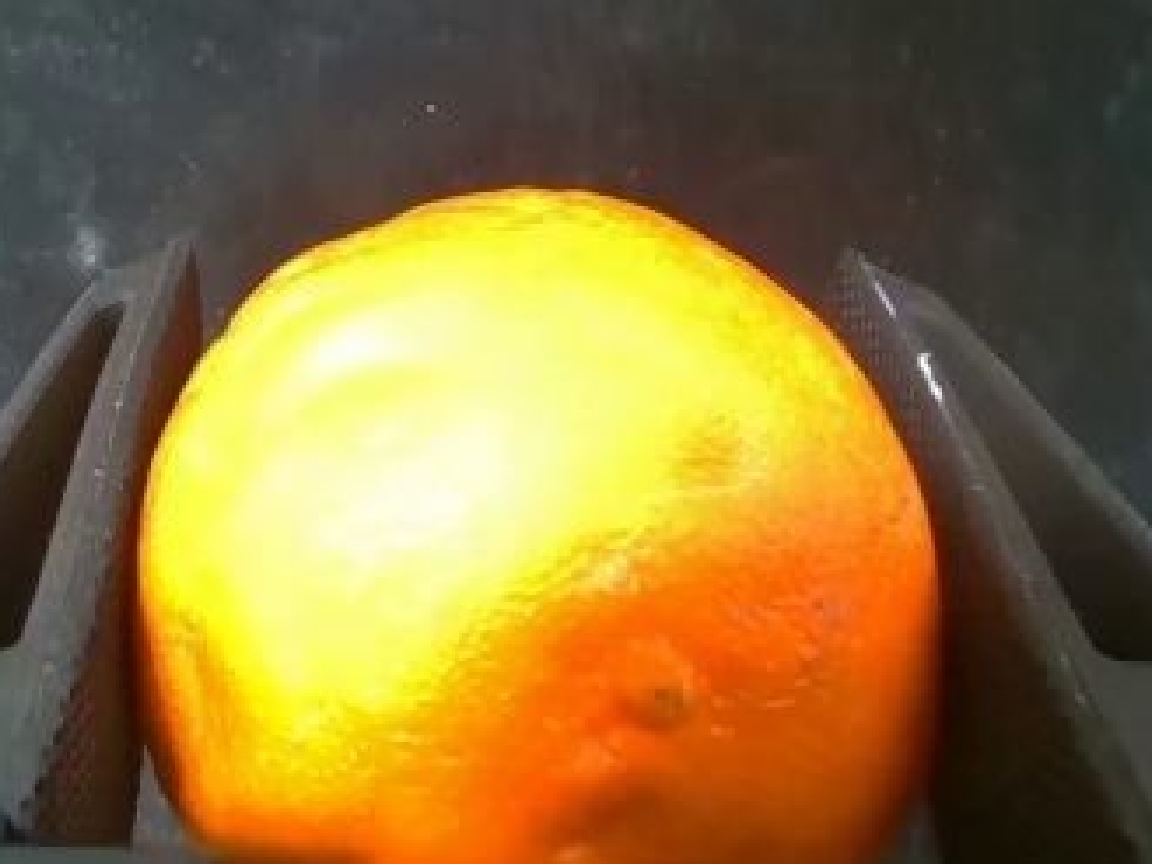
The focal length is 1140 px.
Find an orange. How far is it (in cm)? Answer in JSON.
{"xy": [544, 561], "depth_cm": 7.5}
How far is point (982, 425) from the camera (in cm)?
10.1
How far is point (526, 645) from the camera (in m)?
0.07
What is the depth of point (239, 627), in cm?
8.1
